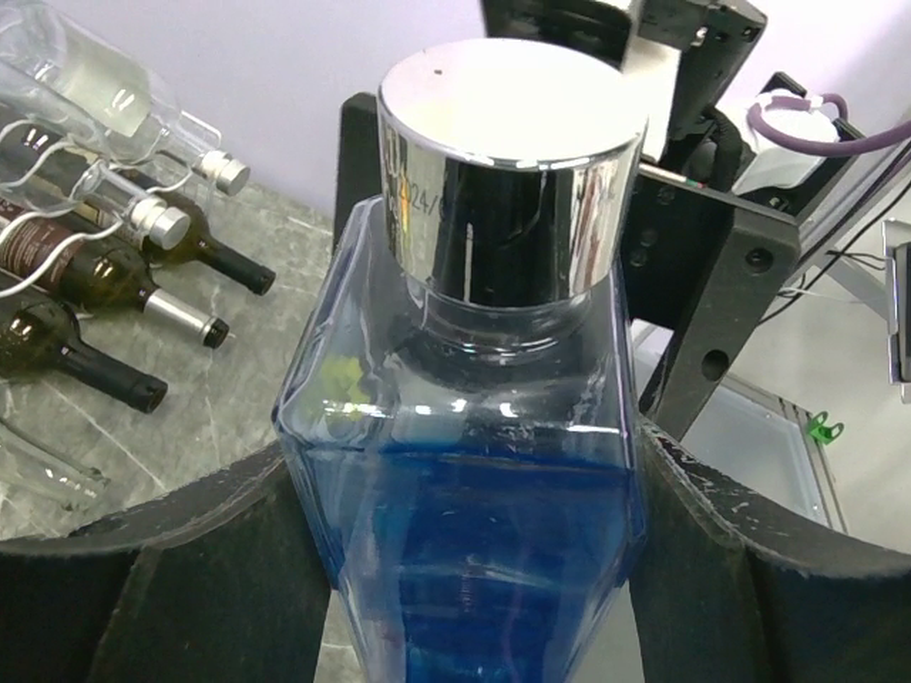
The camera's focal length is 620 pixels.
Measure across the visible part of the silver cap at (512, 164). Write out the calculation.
Actual span ≈ 4.3 cm
Edge pixels: (512, 40), (512, 306)
Span in pixels = 306 - 40 = 266 px
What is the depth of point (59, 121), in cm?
46.7
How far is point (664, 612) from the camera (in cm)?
10.3
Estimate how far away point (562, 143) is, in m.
0.08
